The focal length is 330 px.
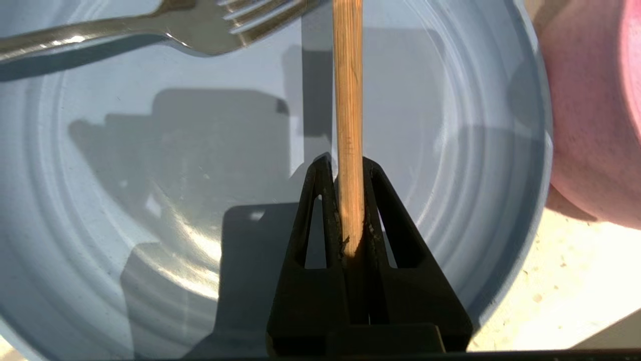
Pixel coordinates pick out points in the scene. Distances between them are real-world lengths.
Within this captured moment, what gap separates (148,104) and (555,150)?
16.2 cm

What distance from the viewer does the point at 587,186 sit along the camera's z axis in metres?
0.122

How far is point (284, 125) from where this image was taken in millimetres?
130

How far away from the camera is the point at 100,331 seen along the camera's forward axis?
114 mm

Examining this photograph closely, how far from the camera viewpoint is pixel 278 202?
0.131 metres

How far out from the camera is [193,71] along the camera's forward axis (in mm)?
127

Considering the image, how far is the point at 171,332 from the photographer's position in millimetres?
122

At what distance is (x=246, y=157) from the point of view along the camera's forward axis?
0.129 meters

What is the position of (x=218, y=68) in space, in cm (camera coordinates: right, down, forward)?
(-4.0, -4.7, 12.7)

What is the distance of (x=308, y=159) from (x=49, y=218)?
0.097 meters

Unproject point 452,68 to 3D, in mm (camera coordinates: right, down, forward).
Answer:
(56, -50, 134)

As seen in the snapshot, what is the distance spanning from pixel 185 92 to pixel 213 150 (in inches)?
1.00

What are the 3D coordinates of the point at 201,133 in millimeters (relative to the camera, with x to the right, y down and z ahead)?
(-47, -22, 128)

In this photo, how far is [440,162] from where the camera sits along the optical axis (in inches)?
5.43

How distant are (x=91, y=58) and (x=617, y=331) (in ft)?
0.832

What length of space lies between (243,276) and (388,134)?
3.30 inches

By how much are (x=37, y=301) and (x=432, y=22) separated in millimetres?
179

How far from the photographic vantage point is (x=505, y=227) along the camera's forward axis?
0.423ft
